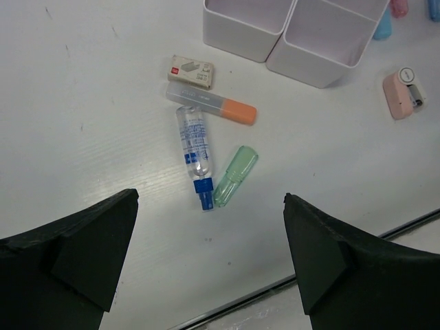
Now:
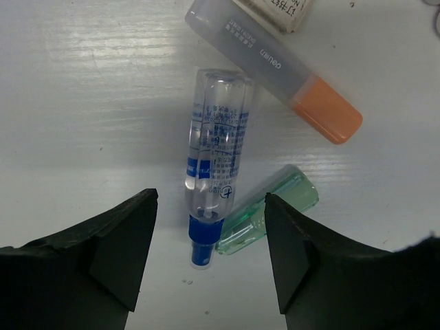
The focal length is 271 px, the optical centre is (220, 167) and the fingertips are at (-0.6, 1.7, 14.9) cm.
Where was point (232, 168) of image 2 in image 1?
[204, 144]
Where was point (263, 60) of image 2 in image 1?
[201, 99]
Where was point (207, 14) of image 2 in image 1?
[173, 91]
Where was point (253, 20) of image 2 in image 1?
[192, 87]
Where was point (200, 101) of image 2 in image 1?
[180, 124]
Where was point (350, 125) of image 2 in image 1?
[251, 112]
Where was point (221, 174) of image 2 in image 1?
[199, 147]
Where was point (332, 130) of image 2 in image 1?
[244, 117]
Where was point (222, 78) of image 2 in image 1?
[186, 108]
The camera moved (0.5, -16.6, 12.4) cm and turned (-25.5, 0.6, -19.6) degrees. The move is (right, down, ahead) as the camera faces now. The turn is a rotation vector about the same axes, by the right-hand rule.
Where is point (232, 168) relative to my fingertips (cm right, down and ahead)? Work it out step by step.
Match in image 1: (204, 144)
Lens distortion: small
With the camera's turn undone = (204, 144) rotated by (25.5, -0.6, 19.6) degrees = (231, 5)
Shift in y = 5 - 168 = -163 px
Pixels from centre = 5 - 167 = -162 px
Depth = (focal length · move down - pixels from centre · move ahead) / shift = (271 · (-16.6) - (-162) · 12.4) / (-163) = (-4498.6 - (-2008.8)) / (-163) = -2489.8 / (-163) = 15.3 cm
Right of the camera = (x - centre x) · depth / focal length = (232 - 220) · 15.3 / 271 = 0.7 cm
Down from the camera = (y - centre y) · depth / focal length = (168 - 167) · 15.3 / 271 = 0.1 cm
Offset = (right, down, depth) - fingertips = (0.7, 0.1, 15.3) - (-0.6, 1.7, 14.9) = (1.3, -1.6, 0.4) cm
Would closing now pinch that exact spot? maybe
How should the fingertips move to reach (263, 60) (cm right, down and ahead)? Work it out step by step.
Match in image 1: (201, 99)
Lens distortion: small
With the camera's turn undone = (201, 99) rotated by (25.5, -0.6, 19.6) degrees = (247, -58)
Shift in y = -58 - 60 = -118 px
Pixels from centre = -58 - 167 = -225 px
Depth = (focal length · move down - pixels from centre · move ahead) / shift = (271 · (-16.6) - (-225) · 12.4) / (-118) = (-4498.6 - (-2790)) / (-118) = -1708.6 / (-118) = 14.5 cm
Right of the camera = (x - centre x) · depth / focal length = (263 - 220) · 14.5 / 271 = 2.3 cm
Down from the camera = (y - centre y) · depth / focal length = (60 - 167) · 14.5 / 271 = -5.7 cm
Offset = (right, down, depth) - fingertips = (2.3, -5.7, 14.5) - (-0.6, 1.7, 14.9) = (2.9, -7.4, -0.4) cm
Would closing now pinch that exact spot? no
